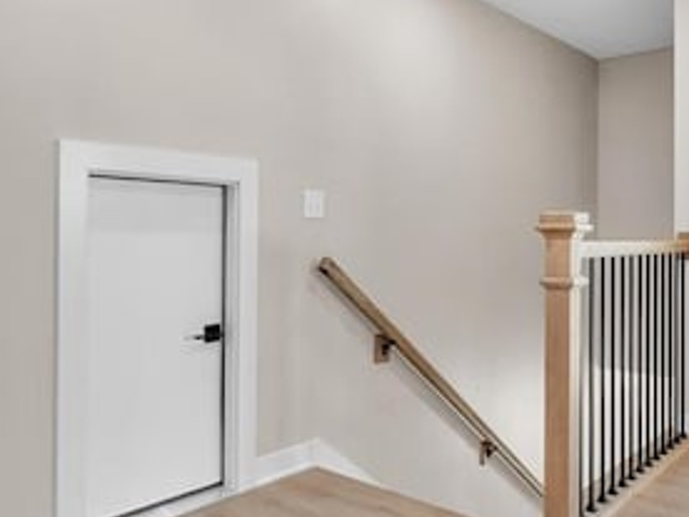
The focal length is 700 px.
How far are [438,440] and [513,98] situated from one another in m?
2.27

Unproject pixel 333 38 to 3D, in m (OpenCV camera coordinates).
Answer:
(-0.04, -1.03, 3.26)

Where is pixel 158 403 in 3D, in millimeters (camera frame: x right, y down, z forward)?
(-681, 536, 2692)

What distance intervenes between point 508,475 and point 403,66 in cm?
253

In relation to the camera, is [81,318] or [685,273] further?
[685,273]

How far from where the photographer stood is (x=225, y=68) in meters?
2.81

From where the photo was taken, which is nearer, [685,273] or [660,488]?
[660,488]

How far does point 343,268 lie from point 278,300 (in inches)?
17.0

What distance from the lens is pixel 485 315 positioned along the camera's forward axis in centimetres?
431

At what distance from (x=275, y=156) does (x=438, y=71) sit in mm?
1366

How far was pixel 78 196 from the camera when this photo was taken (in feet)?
7.79

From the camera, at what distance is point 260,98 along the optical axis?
9.63 feet

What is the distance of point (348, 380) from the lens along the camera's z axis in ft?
10.9

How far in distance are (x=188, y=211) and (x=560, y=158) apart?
322 centimetres

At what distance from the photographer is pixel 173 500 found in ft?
9.00

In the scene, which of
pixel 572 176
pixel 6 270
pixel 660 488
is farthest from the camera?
pixel 572 176

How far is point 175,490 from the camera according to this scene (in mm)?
2753

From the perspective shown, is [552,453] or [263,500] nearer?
[552,453]

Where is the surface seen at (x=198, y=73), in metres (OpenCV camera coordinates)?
(-0.55, -0.71, 2.72)

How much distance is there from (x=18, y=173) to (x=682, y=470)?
2786 millimetres

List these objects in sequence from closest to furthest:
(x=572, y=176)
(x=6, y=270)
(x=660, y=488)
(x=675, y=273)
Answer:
(x=6, y=270), (x=660, y=488), (x=675, y=273), (x=572, y=176)

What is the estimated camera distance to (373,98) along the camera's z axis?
11.4 feet

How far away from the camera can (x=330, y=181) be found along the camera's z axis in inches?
128
